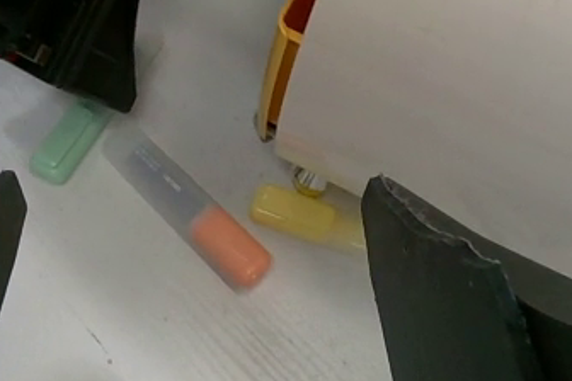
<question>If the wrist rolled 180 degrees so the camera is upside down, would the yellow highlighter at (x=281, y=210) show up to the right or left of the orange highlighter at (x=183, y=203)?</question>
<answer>Left</answer>
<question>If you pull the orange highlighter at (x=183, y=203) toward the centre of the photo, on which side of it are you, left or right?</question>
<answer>Right</answer>
